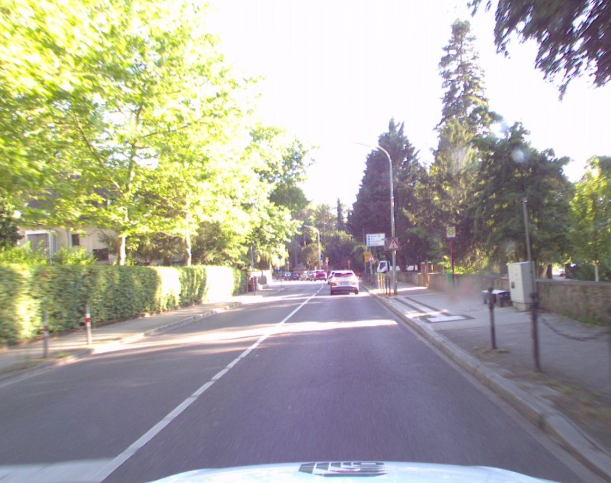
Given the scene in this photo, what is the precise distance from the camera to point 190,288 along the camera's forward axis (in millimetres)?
26090

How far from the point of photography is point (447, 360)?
29.0 ft

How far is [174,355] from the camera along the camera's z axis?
10543 mm

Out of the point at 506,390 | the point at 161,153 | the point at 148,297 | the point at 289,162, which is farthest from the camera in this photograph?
the point at 289,162

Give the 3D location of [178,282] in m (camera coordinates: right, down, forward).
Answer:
(-5.78, 1.90, 24.34)

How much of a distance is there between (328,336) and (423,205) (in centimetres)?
1810

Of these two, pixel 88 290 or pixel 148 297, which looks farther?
pixel 148 297

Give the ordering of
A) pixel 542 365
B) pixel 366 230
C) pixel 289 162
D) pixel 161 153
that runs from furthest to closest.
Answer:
pixel 366 230 > pixel 289 162 > pixel 161 153 > pixel 542 365

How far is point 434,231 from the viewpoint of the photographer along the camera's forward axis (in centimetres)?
2910

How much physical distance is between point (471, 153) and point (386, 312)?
13.0m

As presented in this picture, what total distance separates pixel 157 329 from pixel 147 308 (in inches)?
185

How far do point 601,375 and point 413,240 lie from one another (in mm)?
44649

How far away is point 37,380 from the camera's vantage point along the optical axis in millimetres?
8967

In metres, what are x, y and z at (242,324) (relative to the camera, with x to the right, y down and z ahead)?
(-2.02, 2.65, 17.00)

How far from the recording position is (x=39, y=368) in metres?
9.91

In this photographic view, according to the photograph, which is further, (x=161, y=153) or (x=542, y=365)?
(x=161, y=153)

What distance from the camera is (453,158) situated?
30.2 metres

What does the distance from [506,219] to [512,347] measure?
1456 cm

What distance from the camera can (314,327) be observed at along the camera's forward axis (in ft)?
47.6

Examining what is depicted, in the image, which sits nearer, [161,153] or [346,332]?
[346,332]

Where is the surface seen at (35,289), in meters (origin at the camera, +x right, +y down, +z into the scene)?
(-6.57, 1.16, 13.12)

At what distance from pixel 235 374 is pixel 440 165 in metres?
23.4

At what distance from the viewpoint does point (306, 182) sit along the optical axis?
162 ft
